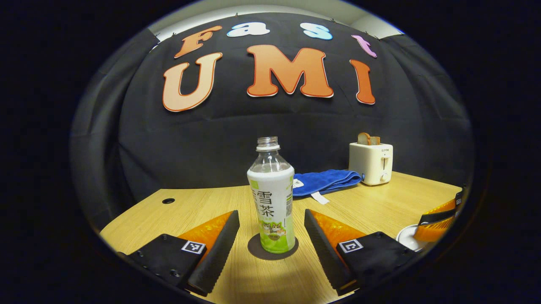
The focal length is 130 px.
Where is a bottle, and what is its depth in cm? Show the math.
Position in the image: (271, 172)
Edge pixels: (253, 195), (292, 194)
Size in the image = √((292 − 253)² + (195 − 194)²) = 39 px
Real size ≈ 4.2 cm
Depth = focal length × real size ÷ size in the image = 130 × 4.2 ÷ 39 = 14.0 cm
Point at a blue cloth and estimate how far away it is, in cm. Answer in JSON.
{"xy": [326, 182], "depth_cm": 39.3}
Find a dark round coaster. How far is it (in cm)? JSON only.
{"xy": [256, 249], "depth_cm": 15.7}
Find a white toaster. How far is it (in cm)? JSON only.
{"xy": [370, 157], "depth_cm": 35.0}
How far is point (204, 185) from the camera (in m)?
0.48
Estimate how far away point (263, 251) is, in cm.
15.1
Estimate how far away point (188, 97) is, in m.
0.40
